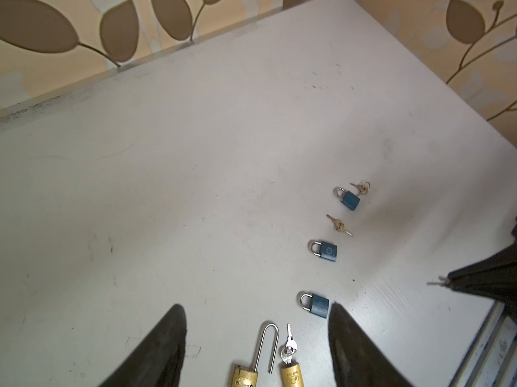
Suppose someone rolled the blue padlock at (x=327, y=250) directly at the brass padlock at (x=249, y=372). Would it head toward the left or right of the photo?
left
Which is nearer the left edge of the frame, the brass padlock at (x=249, y=372) or the blue padlock at (x=327, y=250)?
the brass padlock
